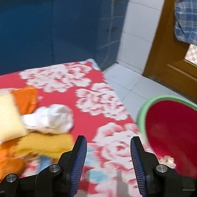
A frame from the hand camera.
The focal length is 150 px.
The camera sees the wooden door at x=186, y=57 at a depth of one hundred four centimetres.
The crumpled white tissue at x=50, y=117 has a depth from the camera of twenty centimetres.
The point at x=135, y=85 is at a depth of one hundred twenty-seven centimetres.
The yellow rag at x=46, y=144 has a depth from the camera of eighteen centimetres.
